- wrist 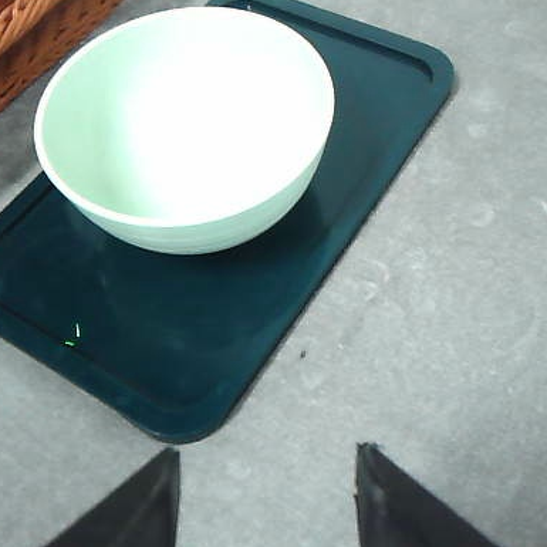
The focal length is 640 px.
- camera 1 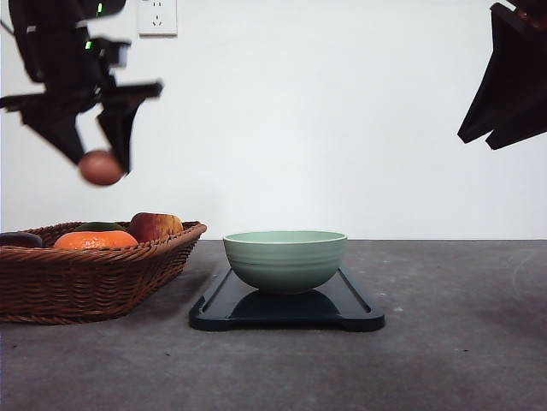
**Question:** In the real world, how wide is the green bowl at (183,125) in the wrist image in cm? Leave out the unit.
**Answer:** 12.7

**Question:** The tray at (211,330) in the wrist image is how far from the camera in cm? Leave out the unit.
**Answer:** 29.9

